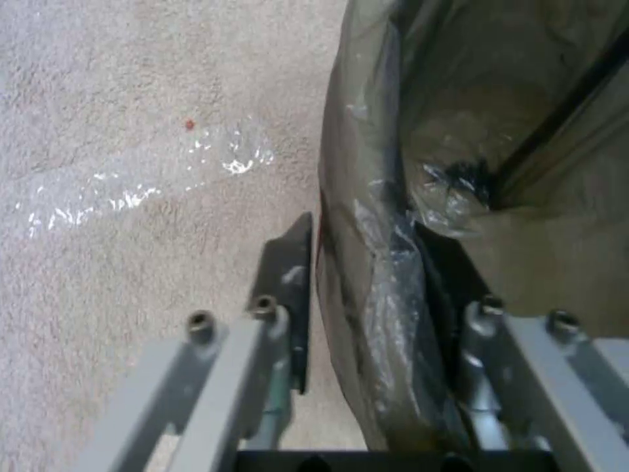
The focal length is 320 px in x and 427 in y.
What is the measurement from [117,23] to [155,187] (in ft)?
0.43

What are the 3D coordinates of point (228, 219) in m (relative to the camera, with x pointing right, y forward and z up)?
(-0.074, 0.282, 0.012)

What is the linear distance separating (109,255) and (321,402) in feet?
0.65

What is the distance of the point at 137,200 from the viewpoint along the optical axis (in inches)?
10.81

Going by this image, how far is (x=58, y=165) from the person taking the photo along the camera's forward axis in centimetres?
27.0

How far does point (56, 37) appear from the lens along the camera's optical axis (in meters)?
0.29

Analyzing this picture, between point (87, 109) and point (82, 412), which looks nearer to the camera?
point (82, 412)

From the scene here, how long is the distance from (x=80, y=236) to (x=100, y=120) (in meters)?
0.08

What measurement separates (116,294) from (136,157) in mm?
91

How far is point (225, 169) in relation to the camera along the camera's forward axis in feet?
0.95

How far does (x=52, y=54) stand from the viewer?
28.7 cm

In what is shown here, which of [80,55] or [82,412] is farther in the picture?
[80,55]

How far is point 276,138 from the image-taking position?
305mm

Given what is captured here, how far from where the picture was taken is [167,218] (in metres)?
0.28

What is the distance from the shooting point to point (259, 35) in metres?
0.32

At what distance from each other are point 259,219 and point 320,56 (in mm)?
148

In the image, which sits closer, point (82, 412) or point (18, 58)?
point (82, 412)

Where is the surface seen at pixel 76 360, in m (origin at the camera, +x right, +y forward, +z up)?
(-0.181, 0.244, -0.070)

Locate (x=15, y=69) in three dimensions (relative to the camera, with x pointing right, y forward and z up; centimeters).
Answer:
(-26.0, 28.0, 11.1)

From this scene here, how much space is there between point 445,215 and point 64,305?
0.31 meters

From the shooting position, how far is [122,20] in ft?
0.99
